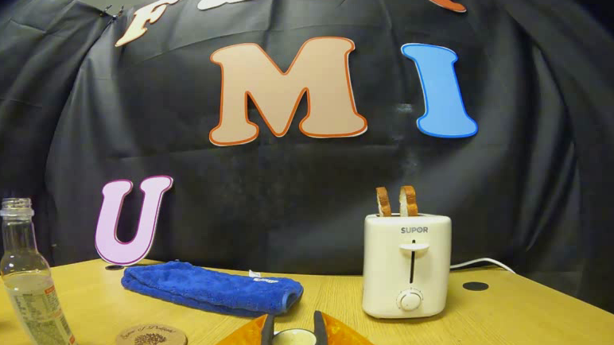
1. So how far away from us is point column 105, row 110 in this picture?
647 millimeters
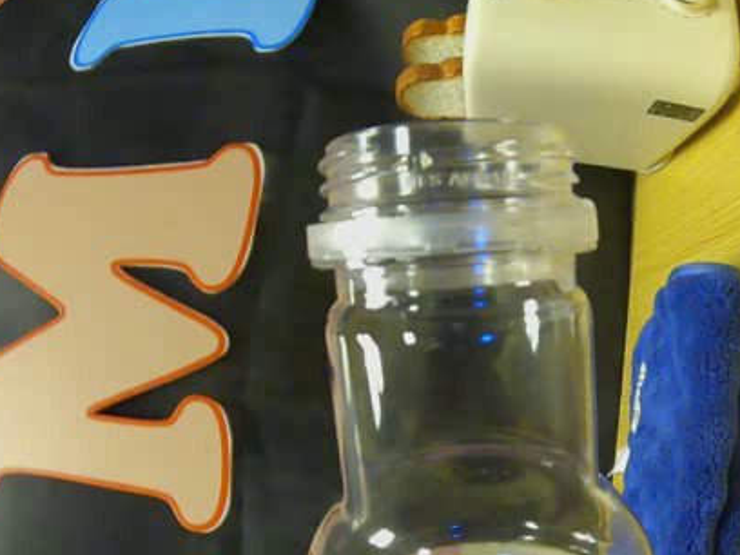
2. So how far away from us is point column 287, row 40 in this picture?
606 millimeters
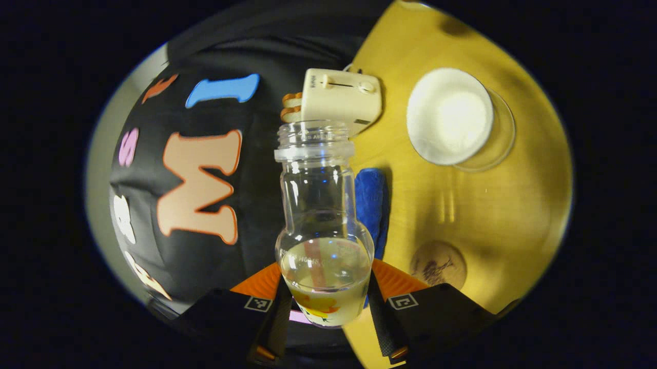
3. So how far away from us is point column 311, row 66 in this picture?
542 millimeters
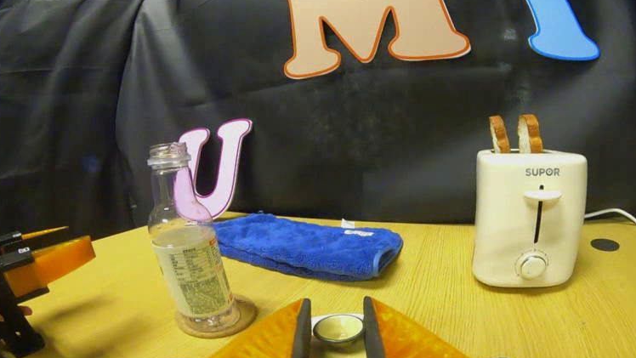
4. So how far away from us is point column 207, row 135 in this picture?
689 millimeters
